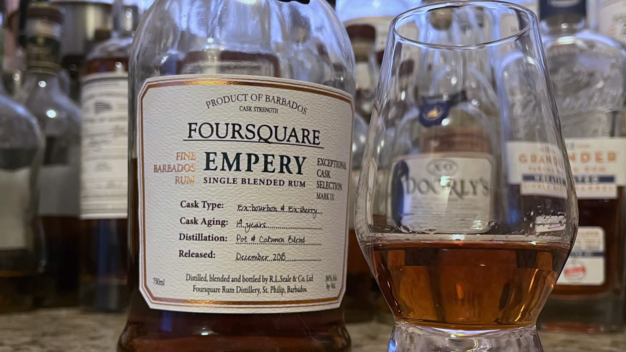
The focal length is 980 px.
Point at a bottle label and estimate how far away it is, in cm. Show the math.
Position in the image: (242, 193)
Opposite edges: (238, 77), (248, 311)
Span in pixels = sqrt((248 - 238)^2 + (311 - 77)^2) = 234 px
Physical span: about 9.0 cm
Depth = focal length * physical span / span in pixels = 980 * 9.0 / 234 = 37.7 cm
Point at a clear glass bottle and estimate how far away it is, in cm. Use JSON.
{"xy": [588, 143], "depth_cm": 55.0}
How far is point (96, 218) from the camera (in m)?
0.599
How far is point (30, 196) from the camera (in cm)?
63.5
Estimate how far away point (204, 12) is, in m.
0.402
